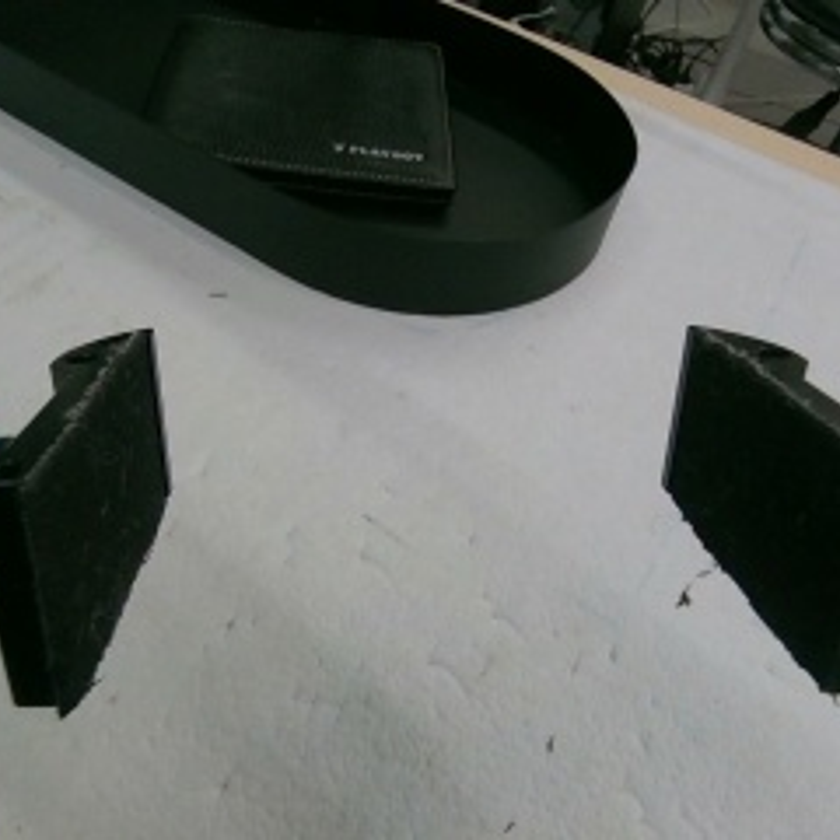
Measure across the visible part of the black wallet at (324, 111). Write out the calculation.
Actual size ≈ 11.0 cm
Edges: (153, 91), (448, 126)
Size in pixels = sqrt((448 - 153)^2 + (126 - 91)^2) = 297 px
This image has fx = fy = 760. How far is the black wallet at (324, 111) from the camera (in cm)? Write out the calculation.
Depth = focal length * actual size / size in pixels = 760 * 11.0 / 297 = 28.1 cm
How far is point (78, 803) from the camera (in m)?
0.143
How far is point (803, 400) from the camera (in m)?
0.086
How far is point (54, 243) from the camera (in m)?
0.243
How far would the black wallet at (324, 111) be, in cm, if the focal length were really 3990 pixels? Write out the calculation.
Depth = focal length * actual size / size in pixels = 3990 * 11.0 / 297 = 147.8 cm
